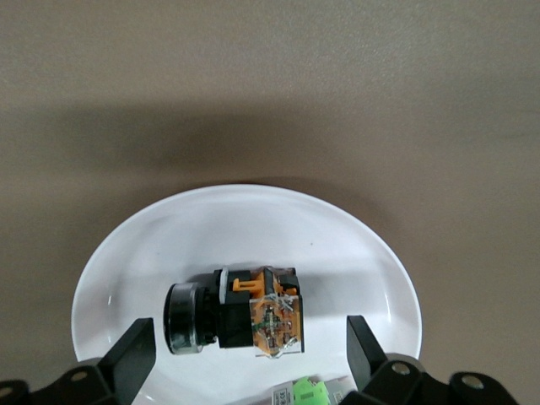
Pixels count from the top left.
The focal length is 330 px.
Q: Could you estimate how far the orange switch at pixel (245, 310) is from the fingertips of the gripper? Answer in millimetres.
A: 15 millimetres
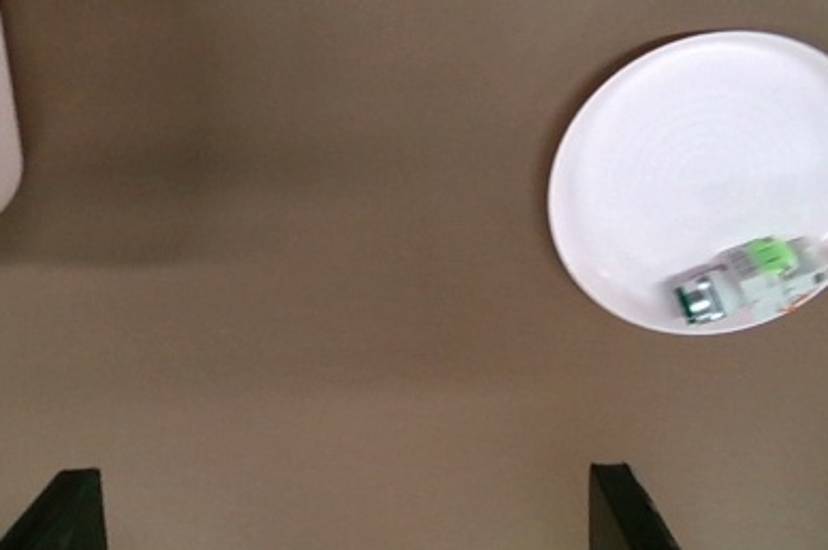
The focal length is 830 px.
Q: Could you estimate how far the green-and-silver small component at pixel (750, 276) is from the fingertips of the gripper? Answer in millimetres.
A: 364 millimetres
